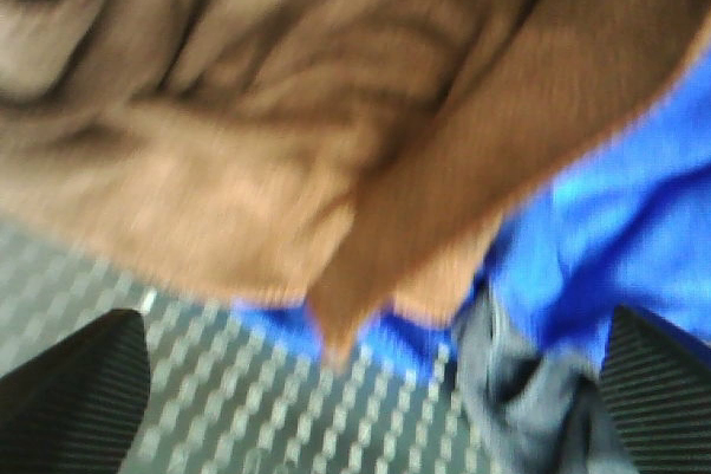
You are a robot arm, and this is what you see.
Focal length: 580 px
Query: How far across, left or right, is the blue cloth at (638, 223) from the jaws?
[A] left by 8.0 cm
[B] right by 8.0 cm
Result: B
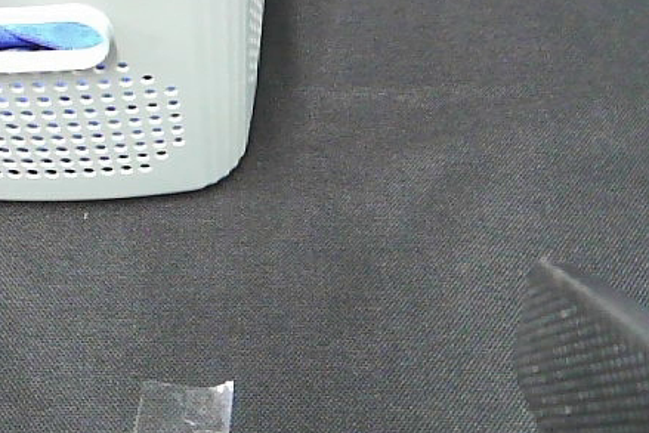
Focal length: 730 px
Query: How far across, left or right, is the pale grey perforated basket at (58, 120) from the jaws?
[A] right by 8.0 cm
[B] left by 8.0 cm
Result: B
